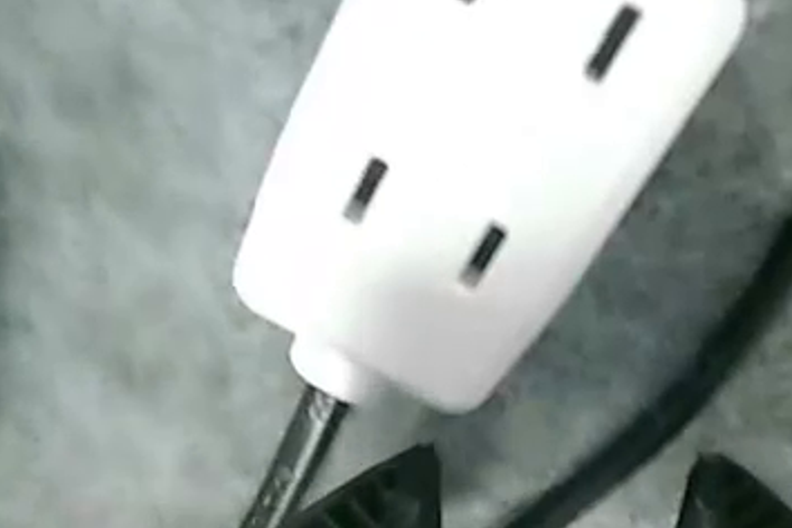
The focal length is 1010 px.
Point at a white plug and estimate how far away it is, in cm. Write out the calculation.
Pixel: (533, 32)
Edges: (322, 46), (611, 229)
Span in pixels = sqrt((611 - 322)**2 + (229 - 46)**2) = 342 px
Physical span ~ 2.9 cm
Distance from the camera = focal length * physical span / span in pixels = 1010 * 2.9 / 342 = 8.6 cm
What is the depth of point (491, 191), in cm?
8.8
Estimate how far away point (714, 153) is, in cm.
10.5
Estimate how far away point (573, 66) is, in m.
0.083
